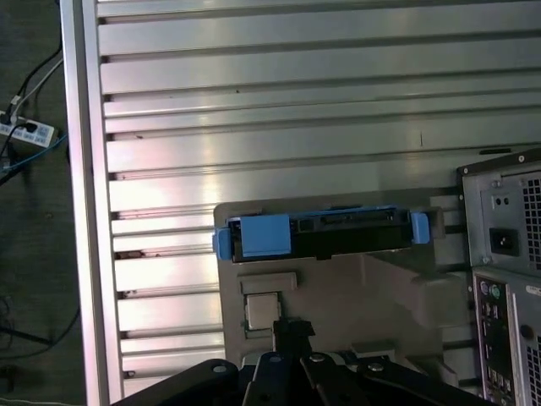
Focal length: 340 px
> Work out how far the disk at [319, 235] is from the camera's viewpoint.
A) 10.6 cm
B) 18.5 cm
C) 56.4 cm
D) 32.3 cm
B) 18.5 cm
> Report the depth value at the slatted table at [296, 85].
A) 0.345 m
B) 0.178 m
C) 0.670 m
A) 0.345 m
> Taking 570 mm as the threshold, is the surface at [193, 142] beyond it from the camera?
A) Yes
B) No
B) No
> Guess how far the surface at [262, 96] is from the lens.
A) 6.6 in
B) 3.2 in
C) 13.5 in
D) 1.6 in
C) 13.5 in
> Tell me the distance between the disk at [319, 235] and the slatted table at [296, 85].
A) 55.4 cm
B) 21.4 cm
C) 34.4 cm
B) 21.4 cm
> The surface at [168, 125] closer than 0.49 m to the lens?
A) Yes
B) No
A) Yes
